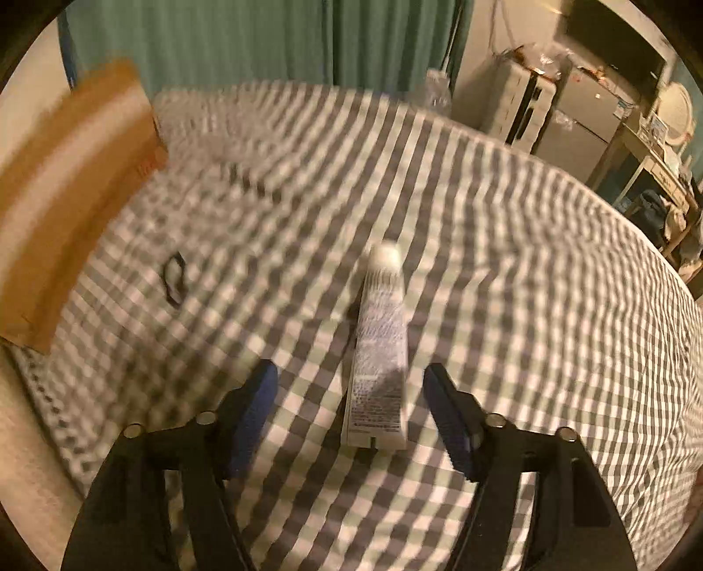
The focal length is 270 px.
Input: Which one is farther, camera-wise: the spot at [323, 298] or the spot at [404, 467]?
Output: The spot at [323, 298].
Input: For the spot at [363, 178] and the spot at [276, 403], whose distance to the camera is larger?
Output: The spot at [363, 178].
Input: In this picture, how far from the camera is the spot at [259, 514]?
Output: 0.10 meters.
